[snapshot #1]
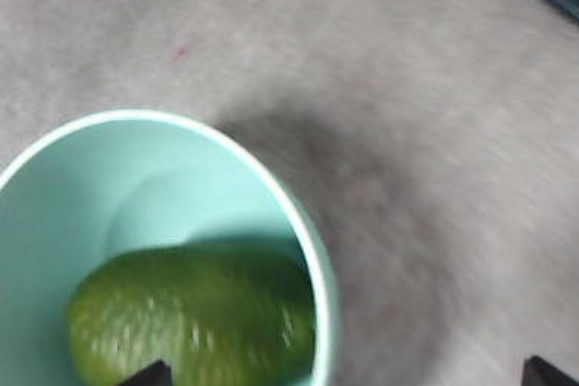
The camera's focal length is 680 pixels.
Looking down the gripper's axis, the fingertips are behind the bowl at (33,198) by 0.098 m.
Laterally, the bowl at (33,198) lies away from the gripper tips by 0.098 m left.
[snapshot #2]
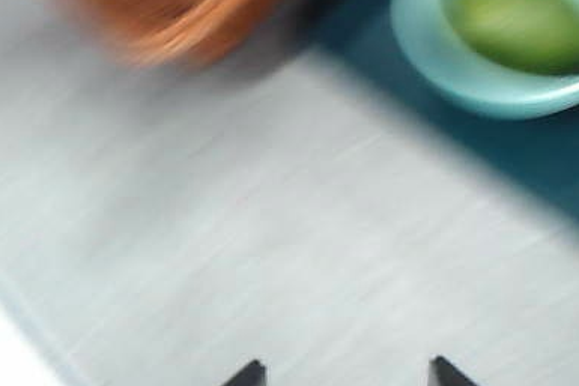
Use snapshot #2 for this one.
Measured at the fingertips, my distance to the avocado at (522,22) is 0.260 m.
